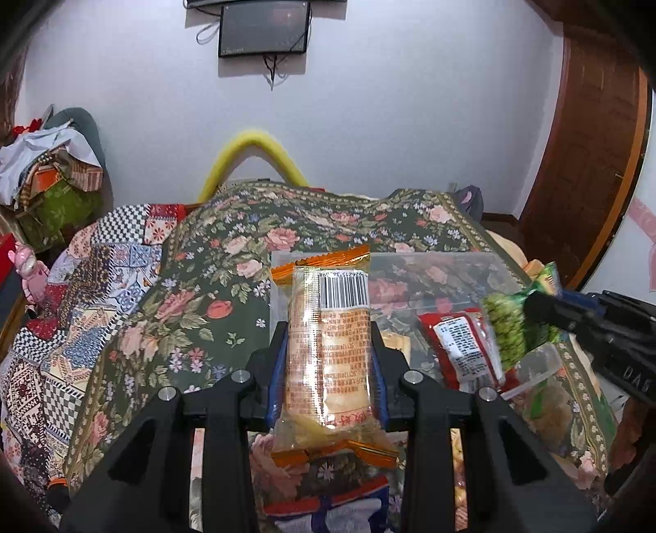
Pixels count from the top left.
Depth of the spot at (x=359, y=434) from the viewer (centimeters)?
7.7cm
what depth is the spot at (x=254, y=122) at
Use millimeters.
1055mm
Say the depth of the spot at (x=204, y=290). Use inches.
10.8in
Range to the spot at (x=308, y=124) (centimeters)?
112.3cm
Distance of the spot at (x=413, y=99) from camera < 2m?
Yes
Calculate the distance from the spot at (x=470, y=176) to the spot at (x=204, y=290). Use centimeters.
180.1cm
